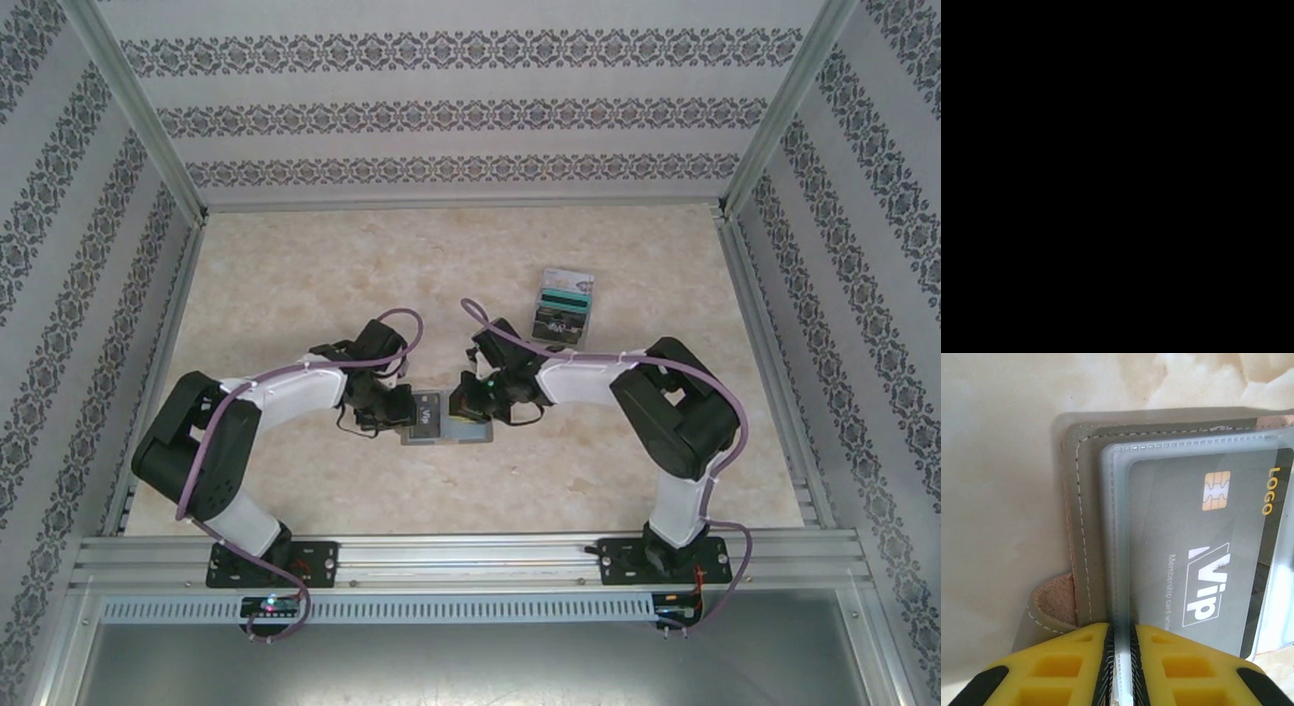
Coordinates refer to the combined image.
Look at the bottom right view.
**Question:** In its own camera frame, must the tool tip rise or drop to point straight at the matte grey VIP credit card at (1205, 566)? Use a full sentence.
**Answer:** Aiming the end effector at the matte grey VIP credit card at (1205, 566) requires, in the camera image, a move up.

**Question:** How far is it, along the gripper's heading, from the fingertips to the matte grey VIP credit card at (1205, 566)? Use a full sentence.
**Answer:** The matte grey VIP credit card at (1205, 566) lies ahead of the gripper tips, along the gripper axis, by 0.9 cm.

**Question:** Is the matte grey VIP credit card at (1205, 566) on the gripper's right or left side? Use a full sentence.
**Answer:** Relative to the gripper, the matte grey VIP credit card at (1205, 566) is on the right.

